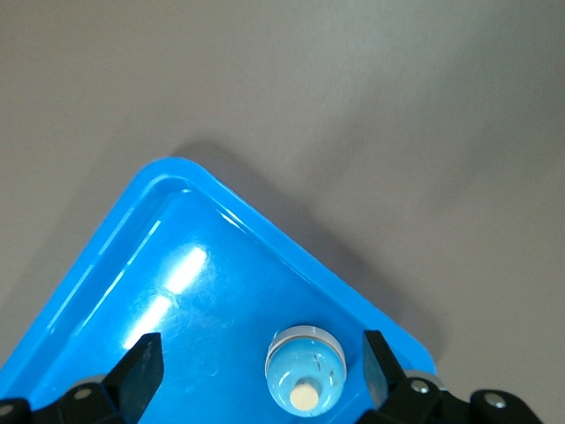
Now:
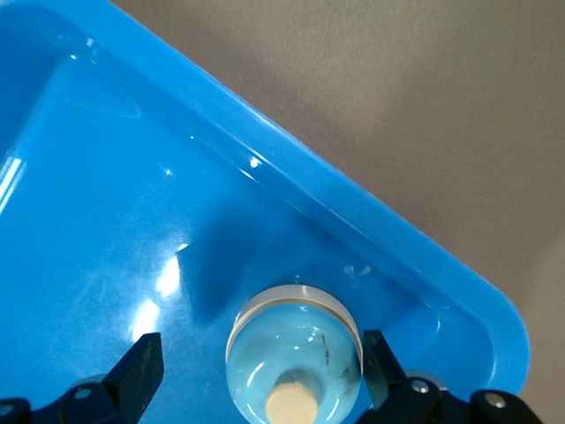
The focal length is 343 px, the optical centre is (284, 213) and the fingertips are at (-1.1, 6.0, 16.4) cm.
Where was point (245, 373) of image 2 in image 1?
[278, 377]
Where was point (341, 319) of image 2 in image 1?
[334, 348]
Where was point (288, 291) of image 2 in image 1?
[304, 330]
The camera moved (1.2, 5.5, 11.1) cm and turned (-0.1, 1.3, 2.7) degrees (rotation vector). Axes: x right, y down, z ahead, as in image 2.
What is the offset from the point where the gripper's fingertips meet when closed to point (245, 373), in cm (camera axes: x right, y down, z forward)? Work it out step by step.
In image 1: (278, 377)
Lens distortion: small
Corrected for the turn = (278, 377) rotated by (0.1, -1.3, -2.7) degrees = (278, 377)
Shift in x = 278 − 245 = 33 px
Pixels from centre = 278 − 284 = -6 px
Depth = (focal length × move right − pixels from centre × move ahead) ÷ shift = (343 × 1.2 − (-6) × 11.1) ÷ 33 = (411.6 − (-66.6)) ÷ 33 = 478.2 ÷ 33 = 14.5 cm
Right of the camera = (x − centre x) × depth ÷ focal length = (245 − 284) × 14.5 ÷ 343 = -1.6 cm
Down from the camera = (y − centre y) × depth ÷ focal length = (373 − 213) × 14.5 ÷ 343 = 6.8 cm
From the fingertips = (right, down, depth) − fingertips = (-1.6, 6.8, 14.5) − (-1.1, 6.0, 16.4) = (-0.5, 0.8, -1.9) cm
Between the fingers? yes
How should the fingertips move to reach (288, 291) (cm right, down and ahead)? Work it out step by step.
In image 1: (304, 330)
Lens distortion: small
Corrected for the turn = (304, 330) rotated by (0.1, -1.3, -2.7) degrees = (302, 328)
Shift in y = 328 − 291 = 37 px
Pixels from centre = 328 − 213 = 115 px
Depth = (focal length × move down − pixels from centre × move ahead) ÷ shift = (343 × 5.5 − 115 × 11.1) ÷ 37 = (1886.5 − 1276.5) ÷ 37 = 610 ÷ 37 = 16.5 cm
Right of the camera = (x − centre x) × depth ÷ focal length = (288 − 284) × 16.5 ÷ 343 = 0.2 cm
Down from the camera = (y − centre y) × depth ÷ focal length = (291 − 213) × 16.5 ÷ 343 = 3.8 cm
From the fingertips = (right, down, depth) − fingertips = (0.2, 3.8, 16.5) − (-1.1, 6.0, 16.4) = (1.3, -2.2, 0.1) cm
Between the fingers? no
